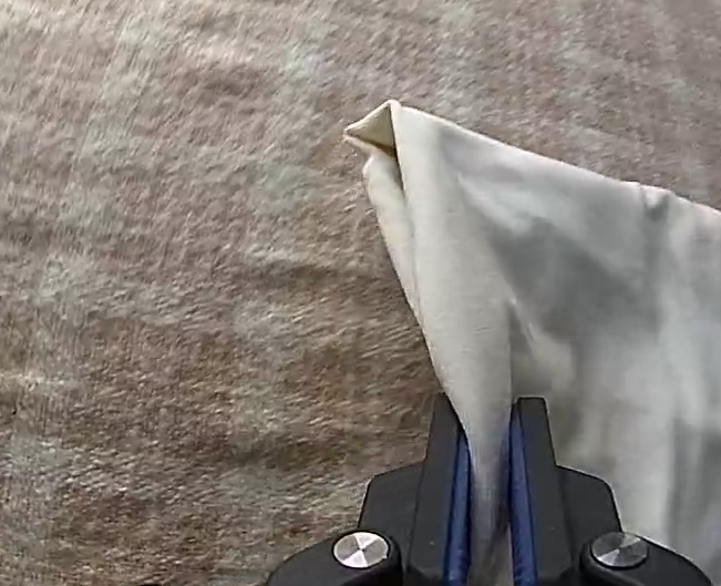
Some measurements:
Say the depth of the spot at 344,552. [centimeters] Answer: approximately 8.4 cm
From where the camera stands, is the spot at 59,84 or the spot at 43,338 closer? Answer: the spot at 43,338
Depth of the spot at 135,195 from the viewer? [centimeters] Answer: approximately 15.7 cm
How far away does the spot at 100,165 sit from the point where this was shot? [centimeters] Answer: approximately 15.6 cm
